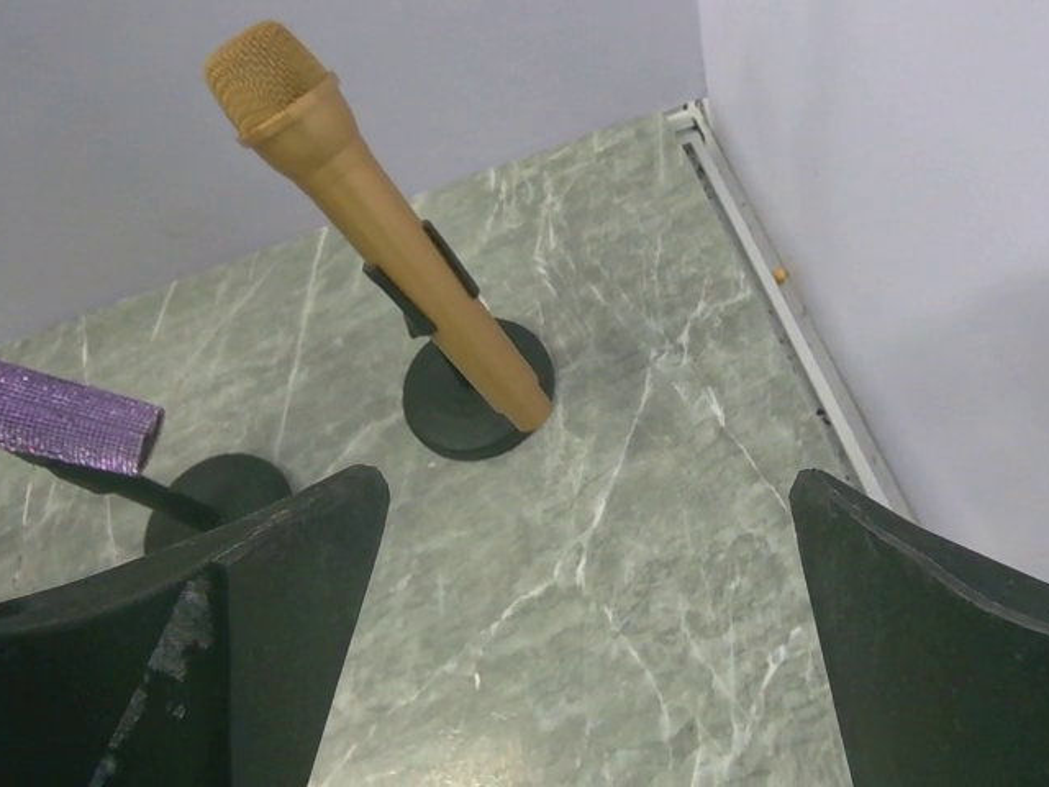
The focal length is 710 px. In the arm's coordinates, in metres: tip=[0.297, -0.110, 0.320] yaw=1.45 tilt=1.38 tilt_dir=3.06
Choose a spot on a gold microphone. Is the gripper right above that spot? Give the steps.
Gold microphone: at (272, 82)
Going straight down, the gripper lands at: (701, 674)
Offset right in the image ≈ -0.138 m
Offset up in the image ≈ 0.189 m
Image right, in the arm's axes = (cos(yaw), sin(yaw)) = (cos(1.45), sin(1.45)) = (0.121, 0.993)
Image up, in the arm's axes = (-sin(yaw), cos(yaw)) = (-0.993, 0.121)
Move = offset right × image right + offset up × image up = -0.138 × (0.121, 0.993) + 0.189 × (-0.993, 0.121) = (-0.204, -0.114) m
Target = tip + move = (0.297, -0.110) + (-0.204, -0.114) = (0.093, -0.224) m
Distance to move = √((-0.204)² + (-0.114)²) = 0.234 m
Lined up (within 0.02 m)? 0.234 ≥ 0.02, so no
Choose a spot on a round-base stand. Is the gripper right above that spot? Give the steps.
Round-base stand: at (456, 422)
Going straight down, the gripper lands at: (701, 674)
Offset right in the image ≈ -0.165 m
Offset up in the image ≈ 0.170 m
Image right, in the arm's axes = (cos(yaw), sin(yaw)) = (cos(1.45), sin(1.45)) = (0.121, 0.993)
Image up, in the arm's axes = (-sin(yaw), cos(yaw)) = (-0.993, 0.121)
Move = offset right × image right + offset up × image up = -0.165 × (0.121, 0.993) + 0.170 × (-0.993, 0.121) = (-0.189, -0.143) m
Target = tip + move = (0.297, -0.110) + (-0.189, -0.143) = (0.108, -0.253) m
Distance to move = √((-0.189)² + (-0.143)²) = 0.237 m
Lined up (within 0.02 m)? 0.237 ≥ 0.02, so no
